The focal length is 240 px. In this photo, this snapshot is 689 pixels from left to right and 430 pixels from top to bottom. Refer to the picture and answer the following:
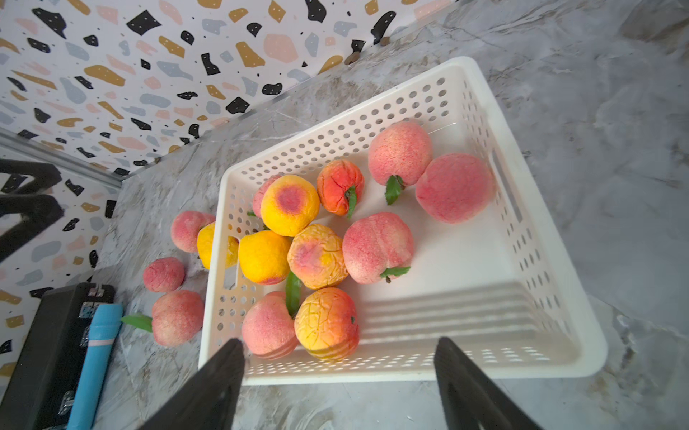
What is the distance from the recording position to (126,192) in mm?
700

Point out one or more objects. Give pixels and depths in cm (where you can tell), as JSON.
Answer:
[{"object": "black box", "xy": [41, 354]}, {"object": "basket", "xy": [410, 372], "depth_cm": 17.8}]

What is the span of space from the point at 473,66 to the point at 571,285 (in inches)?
7.46

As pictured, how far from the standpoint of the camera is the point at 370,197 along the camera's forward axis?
1.060 feet

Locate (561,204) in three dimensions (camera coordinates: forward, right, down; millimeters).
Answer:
(231, 213, -8)

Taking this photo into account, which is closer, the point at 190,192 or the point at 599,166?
the point at 599,166

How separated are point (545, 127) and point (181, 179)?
677mm

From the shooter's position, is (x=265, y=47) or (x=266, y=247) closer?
(x=266, y=247)

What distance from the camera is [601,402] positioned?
18.3 centimetres

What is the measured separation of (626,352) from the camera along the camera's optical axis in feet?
0.607

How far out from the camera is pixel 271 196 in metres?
0.282

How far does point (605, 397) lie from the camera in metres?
0.183

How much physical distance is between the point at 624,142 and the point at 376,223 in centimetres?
24.0

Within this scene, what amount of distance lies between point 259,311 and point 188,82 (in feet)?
1.598

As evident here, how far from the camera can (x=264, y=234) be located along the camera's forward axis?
307 mm

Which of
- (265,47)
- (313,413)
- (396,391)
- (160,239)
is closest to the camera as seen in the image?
(396,391)

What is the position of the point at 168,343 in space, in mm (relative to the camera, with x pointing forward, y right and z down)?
(354, -250, 177)

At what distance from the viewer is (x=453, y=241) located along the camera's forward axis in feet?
0.859
